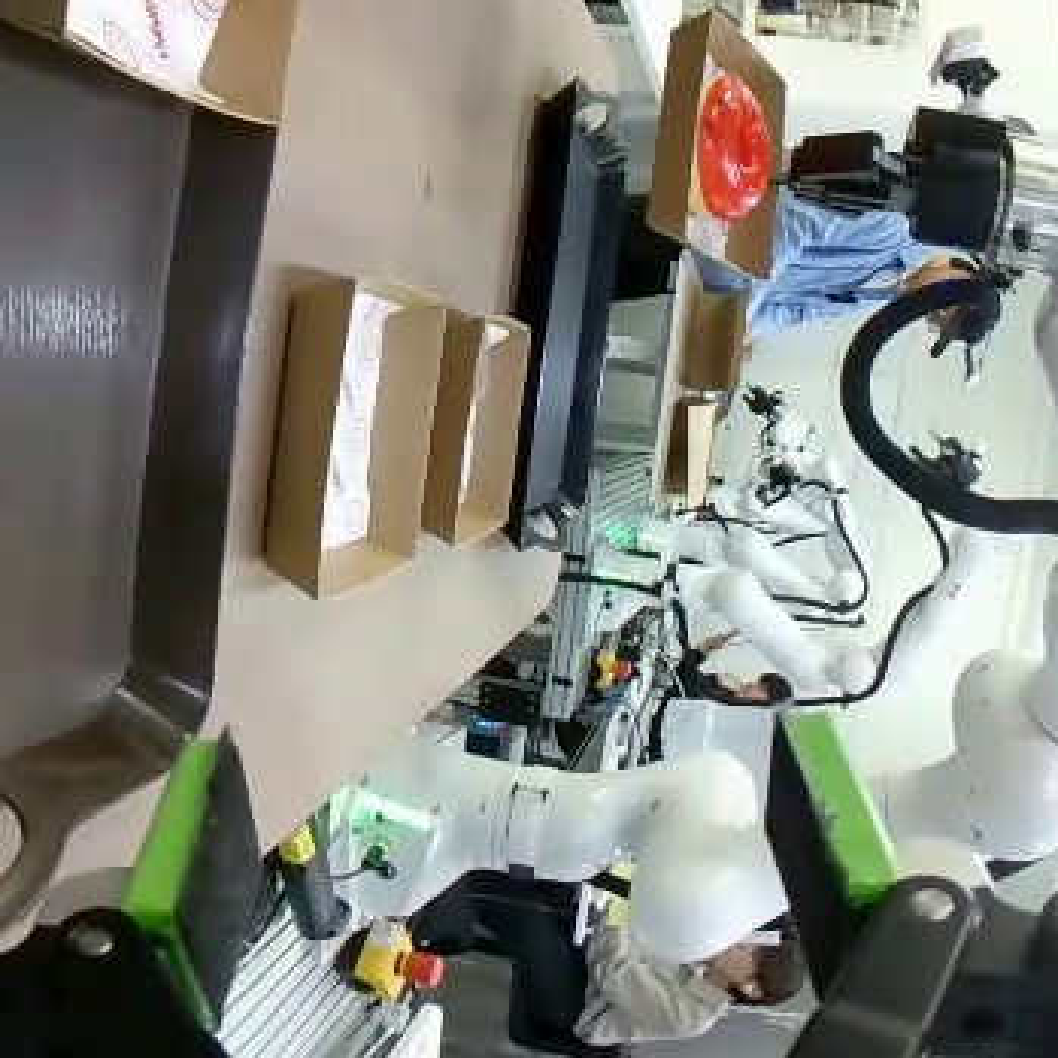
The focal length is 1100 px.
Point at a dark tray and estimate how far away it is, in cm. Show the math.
Position in the image: (568, 262)
Edge pixels: (537, 543), (586, 87)
Apparent size = √((586 - 537)² + (543 - 87)²) = 459 px
Actual size ≈ 40.6 cm
Distance from the camera = focal length × actual size / apparent size = 1100 × 40.6 / 459 = 97.3 cm
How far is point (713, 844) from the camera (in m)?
0.99
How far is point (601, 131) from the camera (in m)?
0.97
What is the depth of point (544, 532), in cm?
100.8
